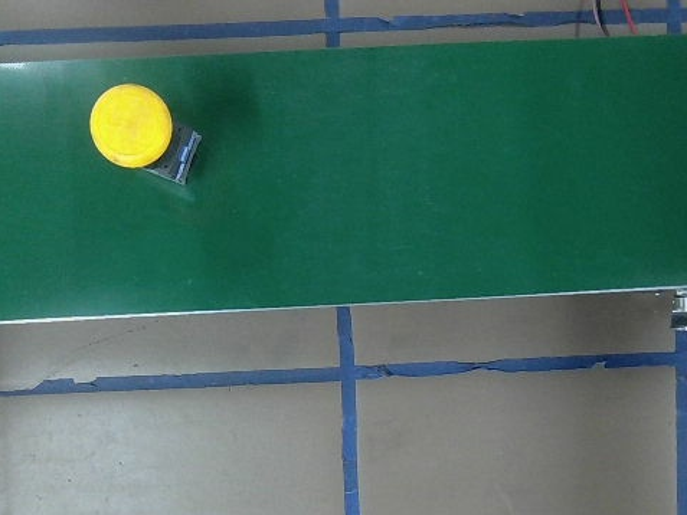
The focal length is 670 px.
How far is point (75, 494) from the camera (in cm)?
47.5
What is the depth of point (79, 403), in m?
0.471
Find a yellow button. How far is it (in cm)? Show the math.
Location: (130, 118)
Opposite edges: (101, 96), (161, 156)
Size in the image = sqrt((161 - 101)**2 + (156 - 96)**2) = 85 px
Real size ~ 4.3 cm
Depth = focal length * real size / size in the image = 670 * 4.3 / 85 = 33.9 cm
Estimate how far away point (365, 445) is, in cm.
47.7
